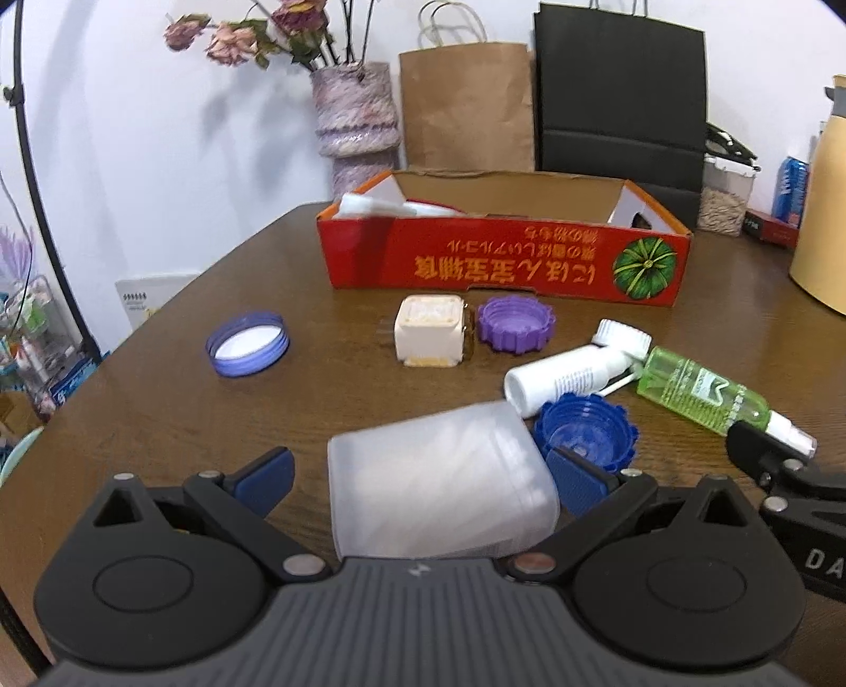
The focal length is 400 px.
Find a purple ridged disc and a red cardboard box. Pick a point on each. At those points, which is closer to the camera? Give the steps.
Purple ridged disc: at (518, 325), depth ~ 26.1 cm
Red cardboard box: at (542, 232), depth ~ 29.2 cm
Comparison: 26.1 < 29.2
Closer: purple ridged disc
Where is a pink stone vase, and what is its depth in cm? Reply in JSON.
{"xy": [357, 110], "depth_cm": 48.8}
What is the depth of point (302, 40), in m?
0.432
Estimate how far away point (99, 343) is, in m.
1.169
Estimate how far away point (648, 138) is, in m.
0.429
